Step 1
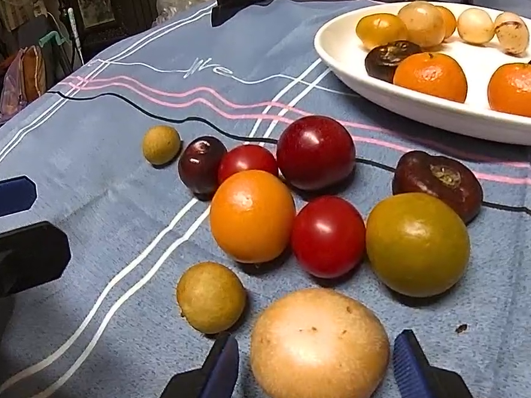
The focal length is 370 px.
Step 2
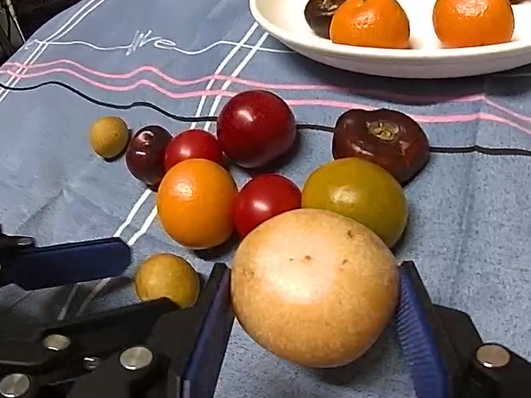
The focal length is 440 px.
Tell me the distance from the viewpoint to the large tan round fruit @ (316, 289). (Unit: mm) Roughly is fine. 100 mm
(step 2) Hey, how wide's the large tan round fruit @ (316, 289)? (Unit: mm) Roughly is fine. 45 mm
